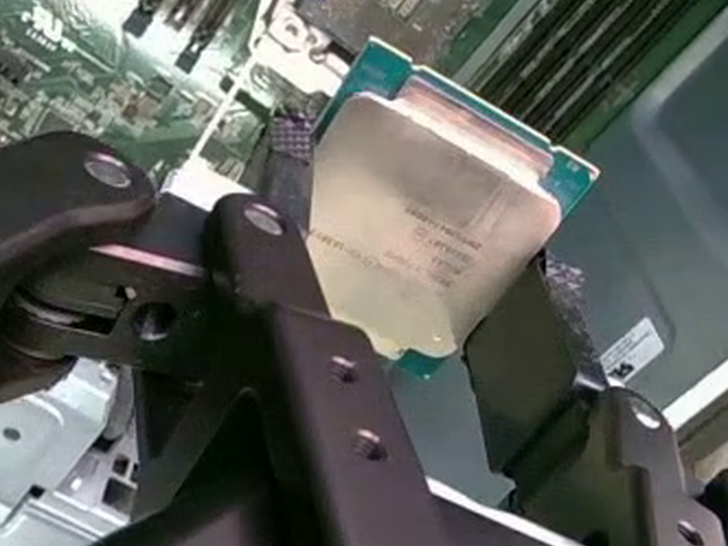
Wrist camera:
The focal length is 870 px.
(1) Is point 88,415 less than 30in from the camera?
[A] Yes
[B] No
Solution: [A] Yes
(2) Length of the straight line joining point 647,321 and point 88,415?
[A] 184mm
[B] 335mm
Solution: [A] 184mm
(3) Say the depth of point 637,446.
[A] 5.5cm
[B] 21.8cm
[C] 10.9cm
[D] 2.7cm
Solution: [C] 10.9cm
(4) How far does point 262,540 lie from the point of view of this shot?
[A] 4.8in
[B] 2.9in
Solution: [B] 2.9in
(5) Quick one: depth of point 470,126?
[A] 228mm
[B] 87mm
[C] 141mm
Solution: [C] 141mm
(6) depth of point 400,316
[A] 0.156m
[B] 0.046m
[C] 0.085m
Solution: [A] 0.156m
